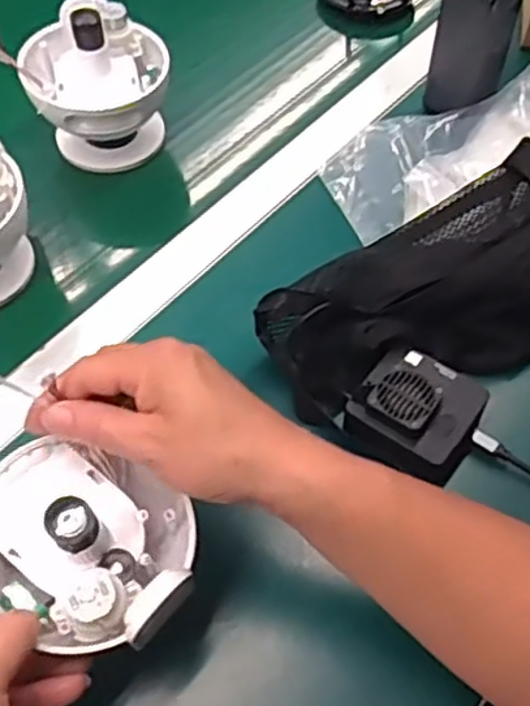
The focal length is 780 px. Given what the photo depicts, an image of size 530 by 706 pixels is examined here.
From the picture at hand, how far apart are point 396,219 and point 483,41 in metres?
0.15

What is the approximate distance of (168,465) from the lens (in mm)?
380

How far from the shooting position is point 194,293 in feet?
2.12

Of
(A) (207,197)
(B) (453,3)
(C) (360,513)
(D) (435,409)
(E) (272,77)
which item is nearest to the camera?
(C) (360,513)

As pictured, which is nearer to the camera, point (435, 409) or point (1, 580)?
point (1, 580)

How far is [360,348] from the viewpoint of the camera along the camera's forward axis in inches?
20.87

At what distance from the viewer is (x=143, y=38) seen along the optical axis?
0.67 metres

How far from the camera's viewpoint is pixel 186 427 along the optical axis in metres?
0.38

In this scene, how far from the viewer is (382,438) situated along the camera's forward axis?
0.51m

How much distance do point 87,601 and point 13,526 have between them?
0.07 meters

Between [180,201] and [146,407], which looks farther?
[180,201]

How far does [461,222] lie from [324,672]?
1.065 feet

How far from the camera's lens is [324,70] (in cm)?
77.6

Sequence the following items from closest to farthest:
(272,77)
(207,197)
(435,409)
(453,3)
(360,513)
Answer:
(360,513), (435,409), (453,3), (207,197), (272,77)

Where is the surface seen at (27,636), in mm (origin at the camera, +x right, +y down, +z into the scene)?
(-110, 132, 362)

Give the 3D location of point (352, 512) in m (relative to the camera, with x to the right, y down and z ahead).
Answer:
(0.042, 0.077, 0.370)

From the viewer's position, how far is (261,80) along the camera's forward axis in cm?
81.7

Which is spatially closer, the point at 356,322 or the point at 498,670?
the point at 498,670

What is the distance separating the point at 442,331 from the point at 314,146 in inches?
9.79

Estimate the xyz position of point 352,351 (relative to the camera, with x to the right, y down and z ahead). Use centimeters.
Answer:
(6.0, -0.1, 53.2)

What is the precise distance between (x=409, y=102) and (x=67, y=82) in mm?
296

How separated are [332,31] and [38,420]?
1.845 feet

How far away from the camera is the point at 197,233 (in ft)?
2.20
